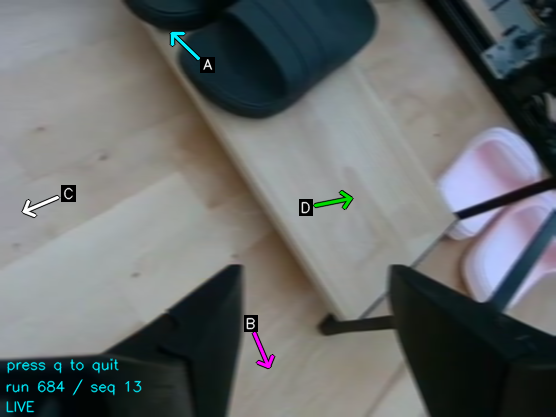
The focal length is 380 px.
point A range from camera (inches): 13.0
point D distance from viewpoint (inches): 13.8
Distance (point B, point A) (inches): 11.9
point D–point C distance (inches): 10.5
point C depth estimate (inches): 11.1
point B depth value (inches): 12.7
